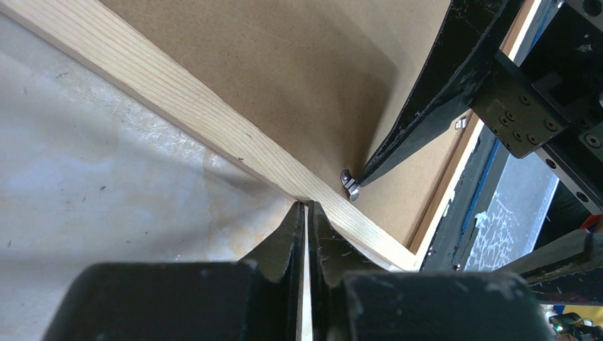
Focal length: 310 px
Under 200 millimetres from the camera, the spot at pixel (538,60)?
Yes.
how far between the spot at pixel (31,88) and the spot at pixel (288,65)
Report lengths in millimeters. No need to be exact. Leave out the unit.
89
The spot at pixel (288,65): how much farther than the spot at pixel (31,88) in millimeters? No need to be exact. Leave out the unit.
46
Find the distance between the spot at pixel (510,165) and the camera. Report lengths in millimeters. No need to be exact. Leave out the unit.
416
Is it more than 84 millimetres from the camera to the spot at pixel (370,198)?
Yes.
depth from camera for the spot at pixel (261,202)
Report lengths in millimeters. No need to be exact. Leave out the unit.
156
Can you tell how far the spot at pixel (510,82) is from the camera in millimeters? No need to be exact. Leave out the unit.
136
